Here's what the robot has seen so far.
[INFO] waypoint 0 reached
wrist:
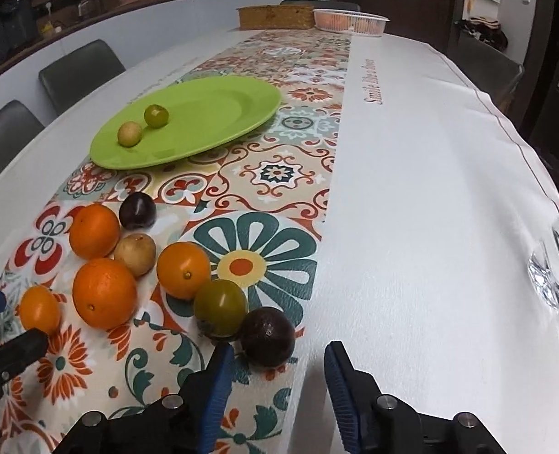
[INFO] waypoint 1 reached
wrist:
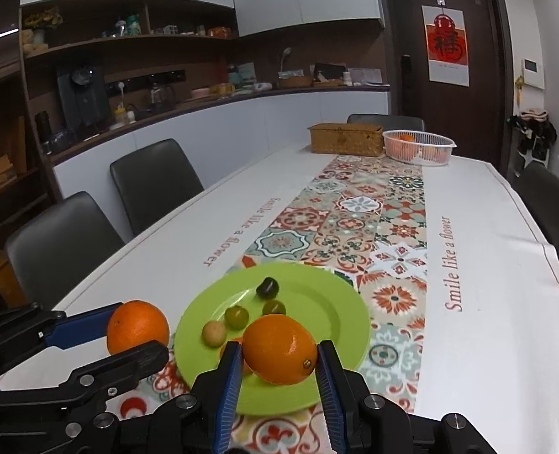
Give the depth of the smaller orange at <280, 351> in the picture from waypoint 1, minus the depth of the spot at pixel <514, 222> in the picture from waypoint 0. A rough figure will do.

-86 millimetres

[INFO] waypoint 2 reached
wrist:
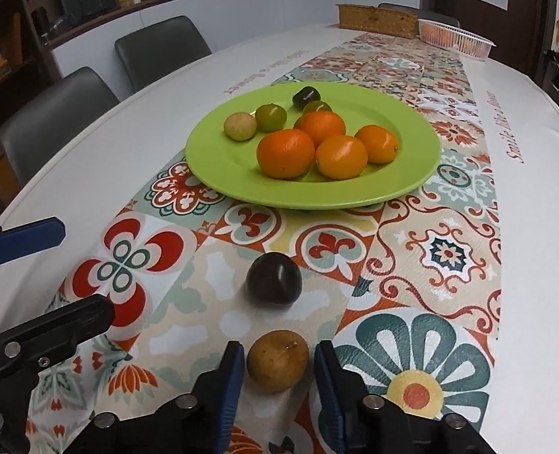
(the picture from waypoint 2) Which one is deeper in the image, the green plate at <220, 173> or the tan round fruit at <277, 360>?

the green plate

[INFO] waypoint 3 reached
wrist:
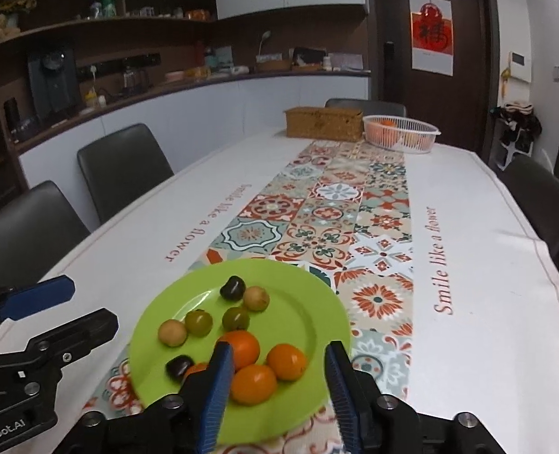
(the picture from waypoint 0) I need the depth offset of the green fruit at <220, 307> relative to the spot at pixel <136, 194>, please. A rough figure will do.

-61 millimetres

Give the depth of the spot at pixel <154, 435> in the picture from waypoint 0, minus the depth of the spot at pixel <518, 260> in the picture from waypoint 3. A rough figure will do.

-286 millimetres

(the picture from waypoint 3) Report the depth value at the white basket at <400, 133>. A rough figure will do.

774 millimetres

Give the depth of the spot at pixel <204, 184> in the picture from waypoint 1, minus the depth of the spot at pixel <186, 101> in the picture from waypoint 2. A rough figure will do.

1106 millimetres

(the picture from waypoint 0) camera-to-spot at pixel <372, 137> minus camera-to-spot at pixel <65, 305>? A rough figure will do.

112 millimetres

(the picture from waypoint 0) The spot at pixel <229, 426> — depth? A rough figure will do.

105 millimetres

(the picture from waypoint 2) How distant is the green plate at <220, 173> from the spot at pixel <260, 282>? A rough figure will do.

101 millimetres

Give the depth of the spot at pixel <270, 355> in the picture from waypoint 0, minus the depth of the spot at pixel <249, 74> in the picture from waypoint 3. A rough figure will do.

-1705 millimetres

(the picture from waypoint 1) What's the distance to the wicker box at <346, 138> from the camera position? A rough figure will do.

952 millimetres

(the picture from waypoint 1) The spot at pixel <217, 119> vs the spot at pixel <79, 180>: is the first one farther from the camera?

yes

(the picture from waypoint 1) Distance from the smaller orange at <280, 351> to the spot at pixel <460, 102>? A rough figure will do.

2433 millimetres

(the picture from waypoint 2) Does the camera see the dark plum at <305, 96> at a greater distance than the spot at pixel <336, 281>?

yes

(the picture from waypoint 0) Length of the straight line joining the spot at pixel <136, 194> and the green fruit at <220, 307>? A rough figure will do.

116 millimetres

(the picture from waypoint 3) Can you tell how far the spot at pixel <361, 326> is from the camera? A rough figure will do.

271 millimetres

